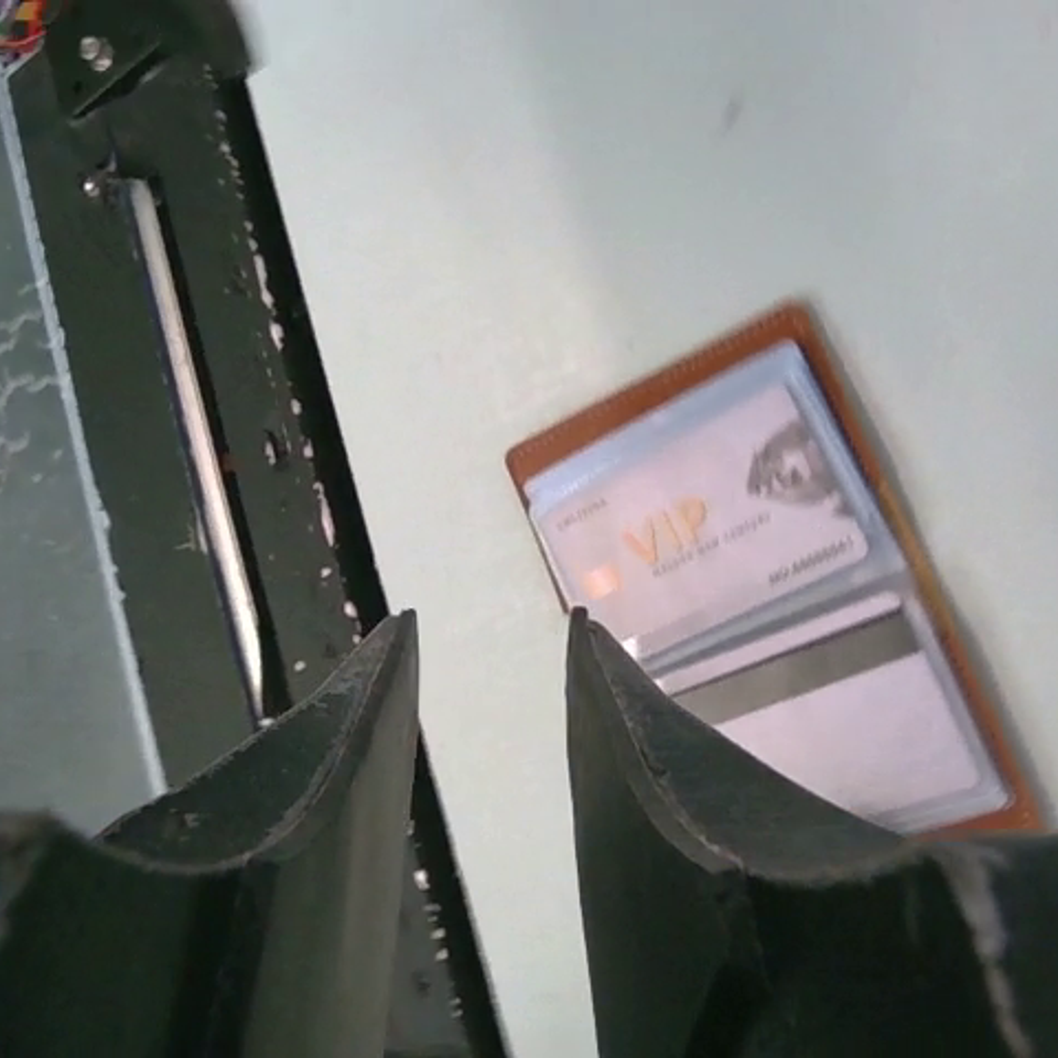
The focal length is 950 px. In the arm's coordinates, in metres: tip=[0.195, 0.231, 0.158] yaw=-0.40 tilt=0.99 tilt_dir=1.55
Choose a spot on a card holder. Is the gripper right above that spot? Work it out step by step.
Card holder: at (768, 596)
Where the gripper would land: (736, 587)
Offset right in the picture ≈ 0.008 m
Offset up in the picture ≈ -0.002 m
Picture right, in the arm's axes = (cos(yaw), sin(yaw)) = (cos(-0.40), sin(-0.40)) = (0.921, -0.389)
Picture up, in the arm's axes = (-sin(yaw), cos(yaw)) = (0.389, 0.921)
Move = offset right × picture right + offset up × picture up = 0.008 × (0.921, -0.389) + (-0.002) × (0.389, 0.921) = (0.007, -0.005) m
Target = tip + move = (0.195, 0.231) + (0.007, -0.005) = (0.202, 0.226) m
Distance to move = √(0.007² + (-0.005)²) = 0.009 m
Lined up (within 0.02 m)? 0.009 < 0.02, so yes
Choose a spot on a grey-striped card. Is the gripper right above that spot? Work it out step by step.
Grey-striped card: at (845, 719)
Where the gripper would land: (736, 587)
Offset right in the picture ≈ 0.029 m
Offset up in the picture ≈ -0.035 m
Picture right, in the arm's axes = (cos(yaw), sin(yaw)) = (cos(-0.40), sin(-0.40)) = (0.921, -0.389)
Picture up, in the arm's axes = (-sin(yaw), cos(yaw)) = (0.389, 0.921)
Move = offset right × picture right + offset up × picture up = 0.029 × (0.921, -0.389) + (-0.035) × (0.389, 0.921) = (0.013, -0.044) m
Target = tip + move = (0.195, 0.231) + (0.013, -0.044) = (0.208, 0.187) m
Distance to move = √(0.013² + (-0.044)²) = 0.046 m
Lined up (within 0.02 m)? 0.046 ≥ 0.02, so no
